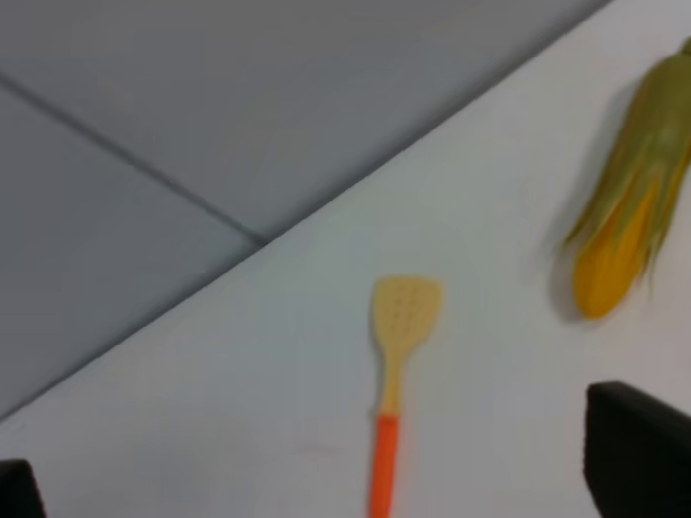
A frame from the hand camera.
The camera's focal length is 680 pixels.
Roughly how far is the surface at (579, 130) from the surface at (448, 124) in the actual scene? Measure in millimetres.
Approximately 94 mm.

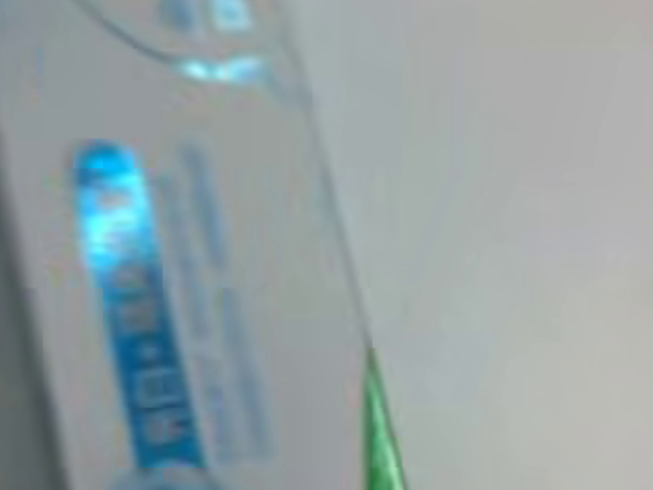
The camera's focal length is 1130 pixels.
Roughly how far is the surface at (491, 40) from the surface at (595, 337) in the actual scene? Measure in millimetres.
Approximately 62 mm.

